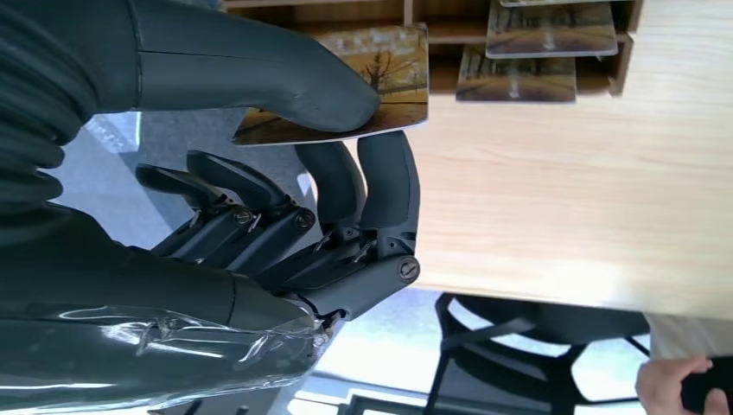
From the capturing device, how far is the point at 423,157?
0.458 metres

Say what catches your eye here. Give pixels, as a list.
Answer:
- card (379, 69)
